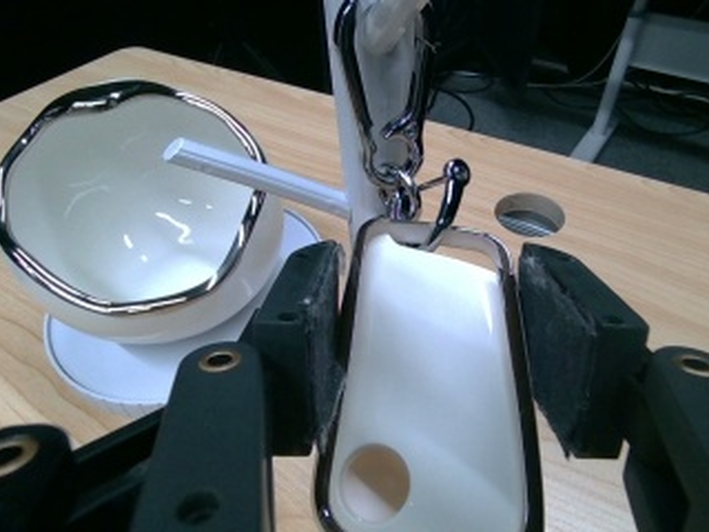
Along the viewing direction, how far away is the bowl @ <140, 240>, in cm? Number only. 28.1
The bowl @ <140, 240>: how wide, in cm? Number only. 13.0
